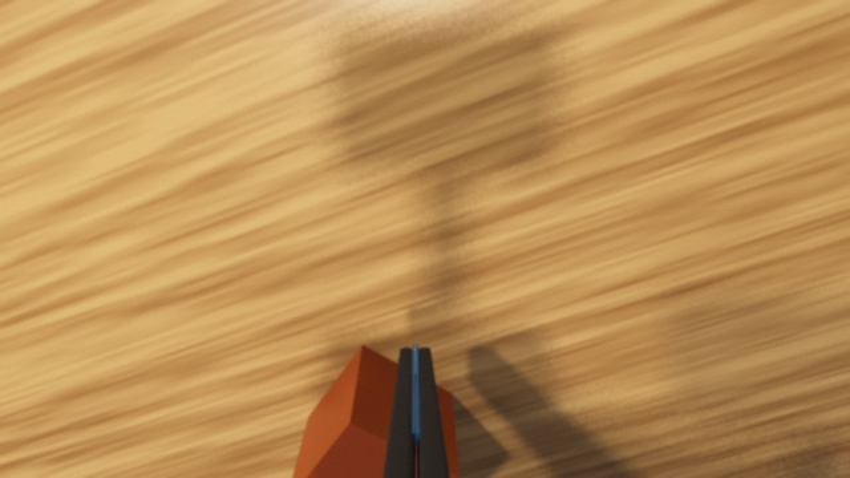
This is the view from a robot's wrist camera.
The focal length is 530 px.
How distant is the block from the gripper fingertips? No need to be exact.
About 3 centimetres from the block.
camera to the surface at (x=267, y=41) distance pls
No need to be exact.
It's about 17 centimetres away.
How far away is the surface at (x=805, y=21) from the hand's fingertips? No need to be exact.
Something like 16 centimetres.
